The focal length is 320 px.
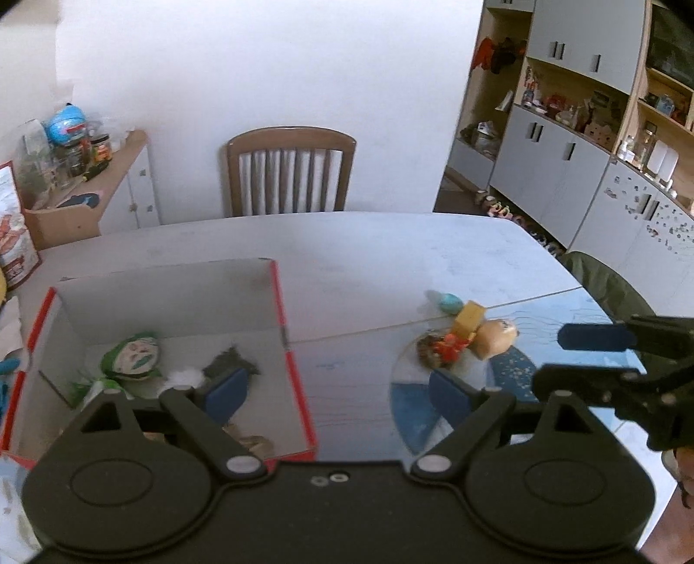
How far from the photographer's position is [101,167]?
64.8 centimetres

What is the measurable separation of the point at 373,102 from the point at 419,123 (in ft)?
0.768

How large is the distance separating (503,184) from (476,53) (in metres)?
1.271

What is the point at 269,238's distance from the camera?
0.544 metres

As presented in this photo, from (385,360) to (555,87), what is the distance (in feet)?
9.172

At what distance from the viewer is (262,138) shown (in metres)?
0.946

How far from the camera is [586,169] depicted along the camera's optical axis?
1.566 meters

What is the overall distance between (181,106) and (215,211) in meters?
0.447

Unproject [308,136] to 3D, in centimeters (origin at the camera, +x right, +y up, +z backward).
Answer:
(-11.4, 53.0, -98.8)

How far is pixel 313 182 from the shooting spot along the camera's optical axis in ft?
3.810

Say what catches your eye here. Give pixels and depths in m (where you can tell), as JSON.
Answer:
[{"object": "brown wooden slat-back chair", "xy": [290, 173], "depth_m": 1.116}, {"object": "open red-edged white cardboard box", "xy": [277, 295], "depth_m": 0.298}, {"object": "blue round patterned mat", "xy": [512, 373], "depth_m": 0.393}, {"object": "pale marble-look tabletop", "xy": [368, 260], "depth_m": 0.534}, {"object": "dark grey scrap", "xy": [227, 362]}, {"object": "white fluffy tuft", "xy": [184, 377]}]

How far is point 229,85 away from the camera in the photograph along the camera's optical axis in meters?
0.872

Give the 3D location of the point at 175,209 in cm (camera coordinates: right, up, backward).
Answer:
(-64.8, 33.1, -110.7)

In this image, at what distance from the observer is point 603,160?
4.663ft

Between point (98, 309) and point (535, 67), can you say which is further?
point (535, 67)

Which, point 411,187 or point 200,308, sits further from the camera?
point 411,187

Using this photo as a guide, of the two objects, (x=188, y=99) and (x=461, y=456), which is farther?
(x=188, y=99)

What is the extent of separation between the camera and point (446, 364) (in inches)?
14.83
